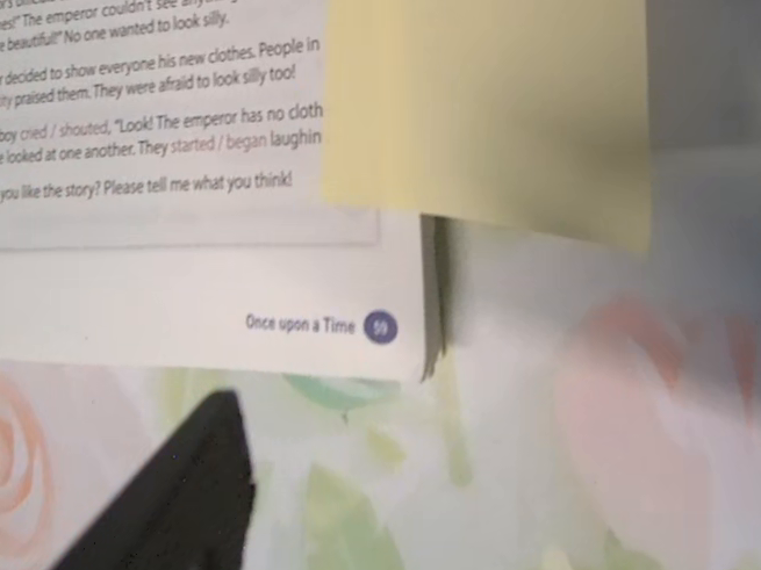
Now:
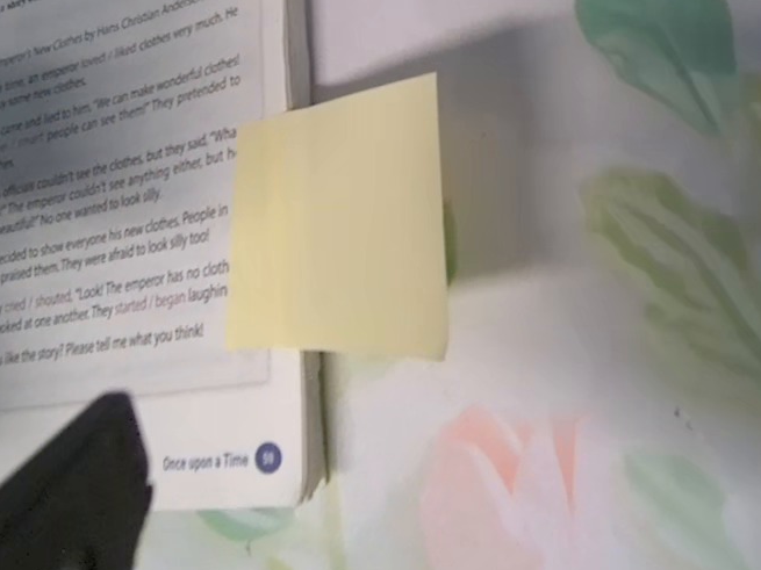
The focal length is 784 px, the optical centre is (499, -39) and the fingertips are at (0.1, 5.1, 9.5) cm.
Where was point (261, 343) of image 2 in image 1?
[368, 201]
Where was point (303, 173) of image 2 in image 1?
[419, 10]
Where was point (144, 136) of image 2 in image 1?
out of view
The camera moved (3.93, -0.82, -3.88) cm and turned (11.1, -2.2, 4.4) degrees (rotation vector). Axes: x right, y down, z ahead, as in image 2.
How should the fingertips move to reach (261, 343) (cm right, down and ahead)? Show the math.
In image 1: (368, 201)
Lens distortion: small
With the camera's turn undone = (368, 201) rotated by (-11.1, 2.2, -4.4) degrees = (415, 387)
Parallax in x = 415 - 261 = 154 px
Pixels from centre = 415 - 499 = -84 px
Depth = (focal length * move right - pixels from centre * move ahead) / parallax = (784 * 3.93 - (-84) * (-3.88)) / 154 = (3081.12 - 325.92) / 154 = 2755.2 / 154 = 17.9 cm
Right of the camera ~ -5.4 cm
Down from the camera ~ 8.1 cm
From the fingertips = (right, down, depth) - fingertips = (-5.4, 8.1, 17.9) - (0.1, 5.1, 9.5) = (-5.5, 3.0, 8.4) cm
Would closing now pinch that exact spot? no
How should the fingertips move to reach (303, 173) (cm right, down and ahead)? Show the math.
In image 1: (419, 10)
Lens distortion: small
With the camera's turn undone = (419, 10) rotated by (-11.1, 2.2, -4.4) degrees = (457, 171)
Parallax in x = 457 - 303 = 154 px
Pixels from centre = 457 - 499 = -42 px
Depth = (focal length * move right - pixels from centre * move ahead) / parallax = (784 * 3.93 - (-42) * (-3.88)) / 154 = (3081.12 - 162.96) / 154 = 2918.16 / 154 = 18.9 cm
Right of the camera ~ -4.8 cm
Down from the camera ~ 4.8 cm
From the fingertips = (right, down, depth) - fingertips = (-4.8, 4.8, 18.9) - (0.1, 5.1, 9.5) = (-4.9, -0.3, 9.4) cm
Would closing now pinch that exact spot? no
